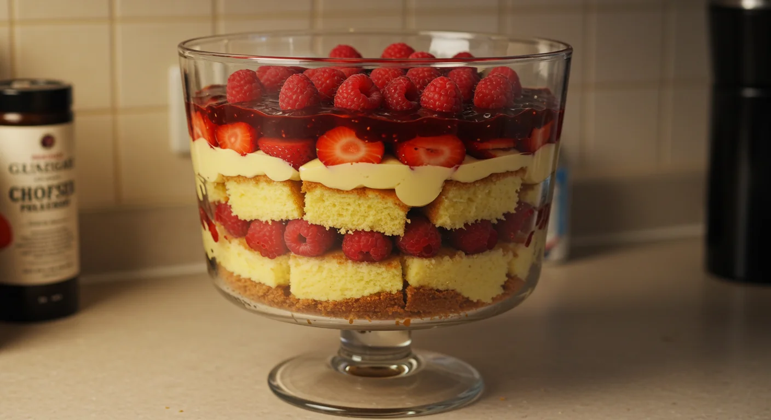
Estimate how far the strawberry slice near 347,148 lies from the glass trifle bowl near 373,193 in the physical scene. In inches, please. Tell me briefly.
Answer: Roughly 1.0 inches in a straight line.
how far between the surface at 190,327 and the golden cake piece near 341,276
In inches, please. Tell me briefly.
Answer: roughly 9.8 inches
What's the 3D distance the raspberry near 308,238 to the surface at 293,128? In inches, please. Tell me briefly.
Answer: roughly 2.2 inches
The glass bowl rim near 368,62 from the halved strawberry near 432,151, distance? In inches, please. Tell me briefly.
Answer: Roughly 2.1 inches.
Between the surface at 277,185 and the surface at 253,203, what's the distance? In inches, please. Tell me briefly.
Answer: roughly 0.8 inches
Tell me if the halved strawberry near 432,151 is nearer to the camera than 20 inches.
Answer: No.
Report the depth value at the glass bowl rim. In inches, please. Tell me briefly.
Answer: Somewhere near 25.8 inches.
